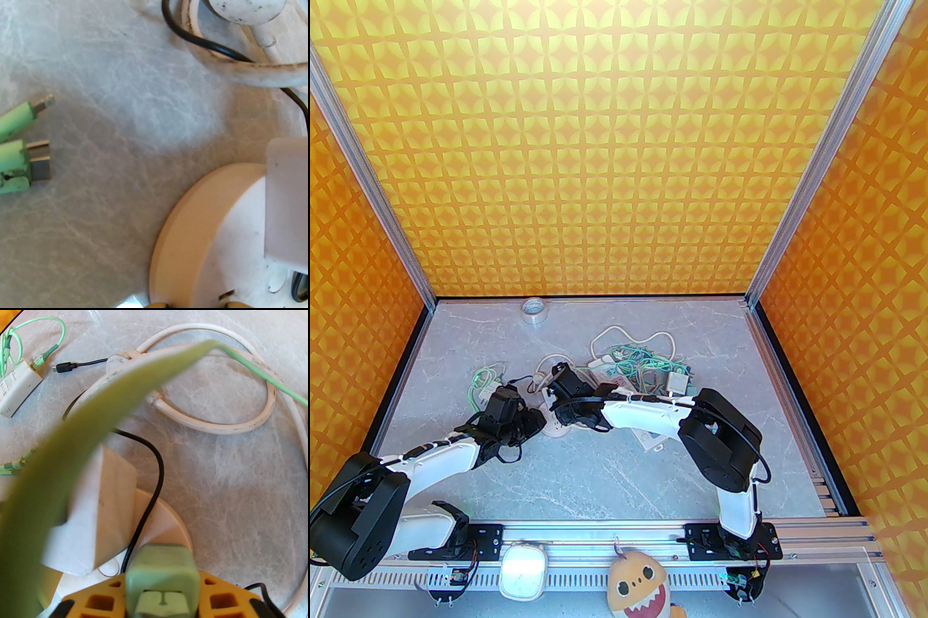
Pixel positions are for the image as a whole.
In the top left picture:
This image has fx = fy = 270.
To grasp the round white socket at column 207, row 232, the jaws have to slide right.
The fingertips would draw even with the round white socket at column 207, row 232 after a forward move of 0.006 meters.
